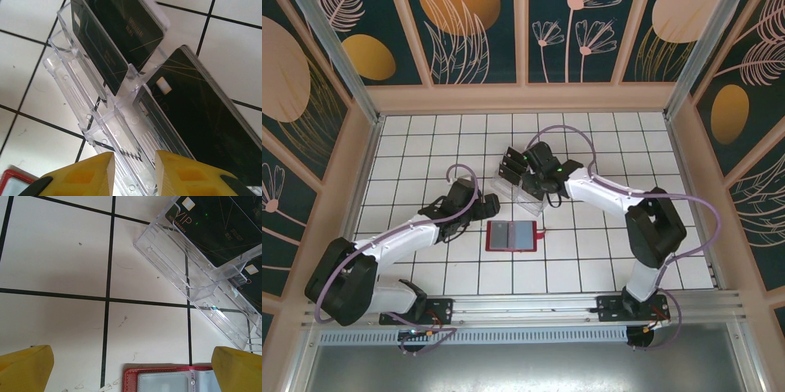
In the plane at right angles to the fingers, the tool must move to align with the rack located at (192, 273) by 8 cm to the right and 0 cm up.
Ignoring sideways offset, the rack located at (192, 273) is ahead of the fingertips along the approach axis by 13 cm.
